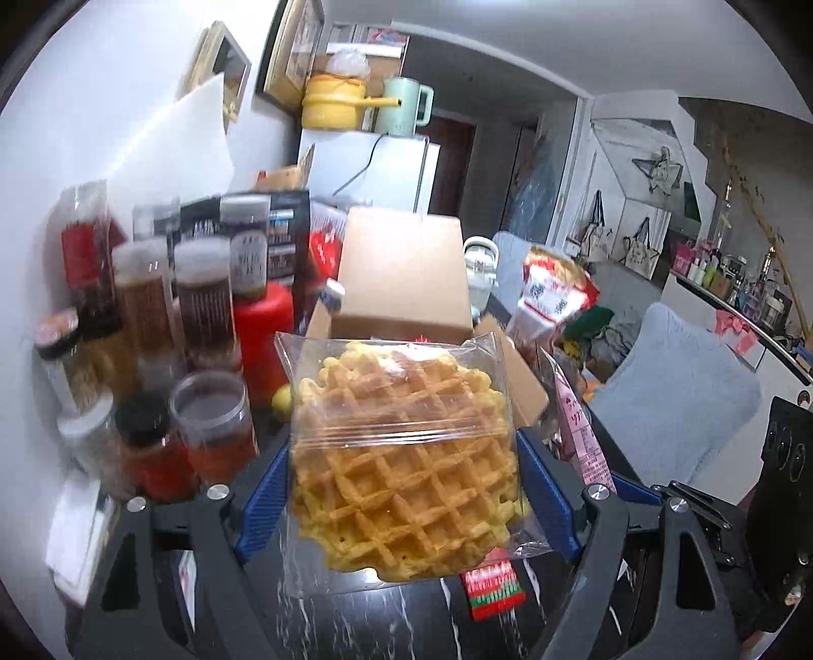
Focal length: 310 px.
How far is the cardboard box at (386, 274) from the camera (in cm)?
55.4
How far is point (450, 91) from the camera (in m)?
2.352
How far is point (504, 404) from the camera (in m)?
0.112
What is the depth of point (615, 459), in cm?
40.8
